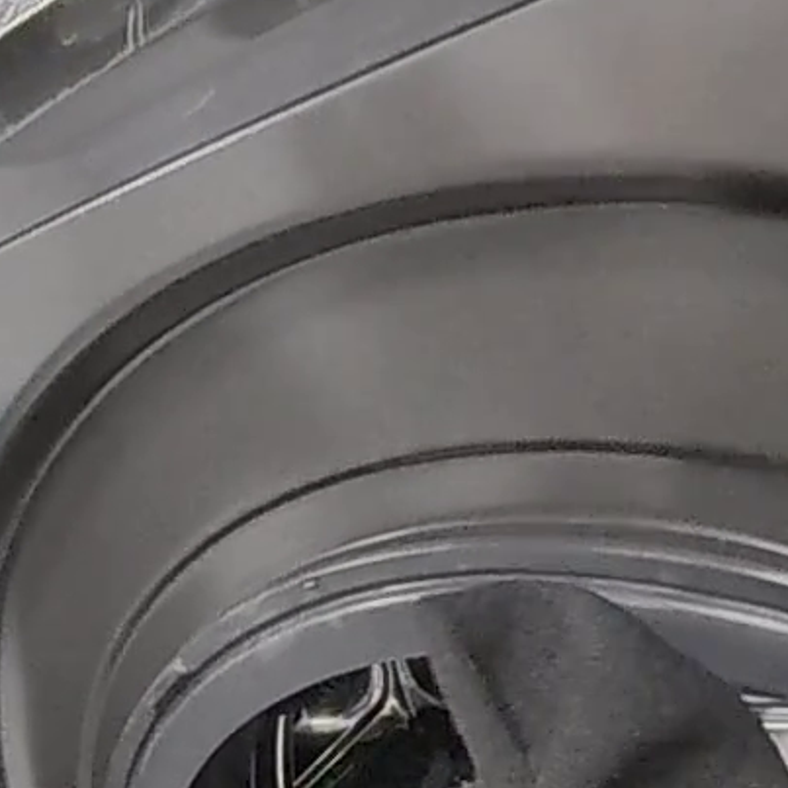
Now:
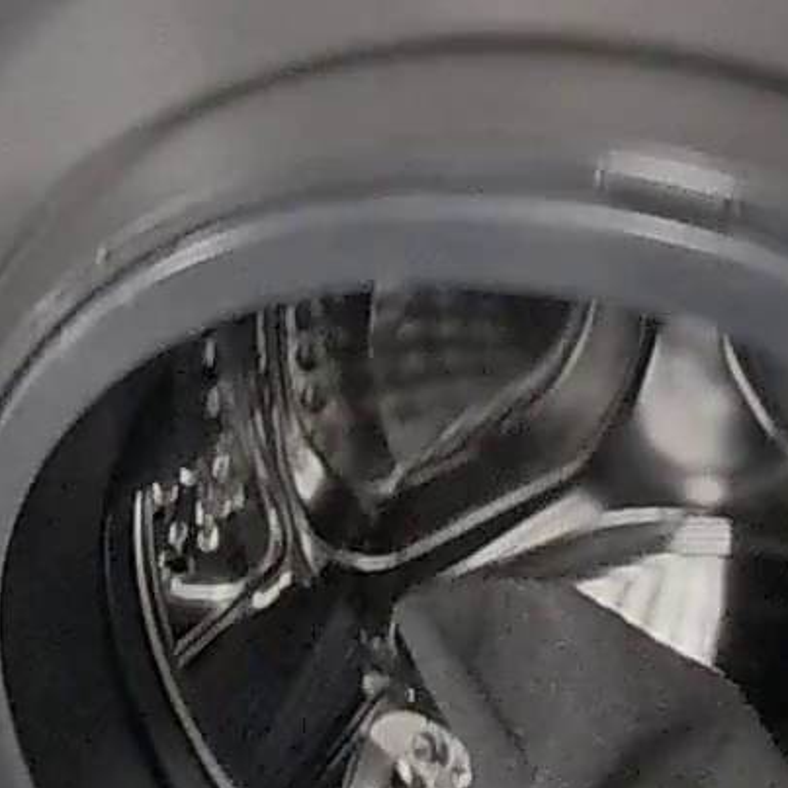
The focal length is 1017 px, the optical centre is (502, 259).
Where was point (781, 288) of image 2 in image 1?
out of view
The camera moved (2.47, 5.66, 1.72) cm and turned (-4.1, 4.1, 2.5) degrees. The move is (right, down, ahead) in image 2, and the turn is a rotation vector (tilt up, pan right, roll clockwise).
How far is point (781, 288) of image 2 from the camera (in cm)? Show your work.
Match in image 1: out of view, so can't triangulate
Estimated depth ≈ 14.9 cm
